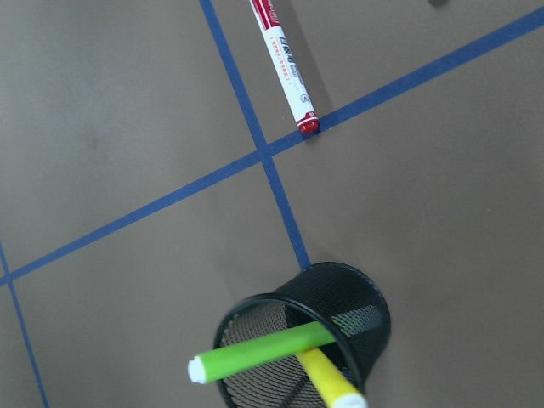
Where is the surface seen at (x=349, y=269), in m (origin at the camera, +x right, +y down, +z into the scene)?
(0.056, 0.049, 0.285)

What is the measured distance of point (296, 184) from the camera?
0.998ft

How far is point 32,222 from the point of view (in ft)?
1.51

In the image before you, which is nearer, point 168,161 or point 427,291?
point 427,291

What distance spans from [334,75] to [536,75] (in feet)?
0.41

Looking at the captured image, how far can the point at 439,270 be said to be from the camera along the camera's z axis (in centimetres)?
26.3

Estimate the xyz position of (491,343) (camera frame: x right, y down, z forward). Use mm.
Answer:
(142, 91, 252)

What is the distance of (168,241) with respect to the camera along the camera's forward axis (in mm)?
368

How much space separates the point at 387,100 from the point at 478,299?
0.473 feet

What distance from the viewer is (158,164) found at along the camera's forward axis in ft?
1.20

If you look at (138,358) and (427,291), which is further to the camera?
(138,358)

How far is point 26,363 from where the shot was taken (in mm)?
494

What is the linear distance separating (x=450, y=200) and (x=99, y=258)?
1.127 feet

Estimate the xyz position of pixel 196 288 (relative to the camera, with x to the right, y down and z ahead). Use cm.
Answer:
(-6.9, 7.9, 35.8)

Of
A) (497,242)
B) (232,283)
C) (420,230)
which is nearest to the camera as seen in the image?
(497,242)

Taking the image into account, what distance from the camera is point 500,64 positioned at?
9.30 inches

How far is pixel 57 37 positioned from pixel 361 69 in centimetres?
33.1

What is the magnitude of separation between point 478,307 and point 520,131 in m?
0.11

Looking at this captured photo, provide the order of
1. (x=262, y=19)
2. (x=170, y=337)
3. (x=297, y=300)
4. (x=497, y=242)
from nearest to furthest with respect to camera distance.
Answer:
(x=297, y=300) → (x=497, y=242) → (x=262, y=19) → (x=170, y=337)

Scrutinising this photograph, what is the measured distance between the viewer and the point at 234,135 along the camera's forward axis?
32.6 cm

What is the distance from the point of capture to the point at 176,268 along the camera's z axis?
36.7 centimetres

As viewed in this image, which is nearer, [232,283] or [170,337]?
[232,283]

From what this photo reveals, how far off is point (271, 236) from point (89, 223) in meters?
0.22
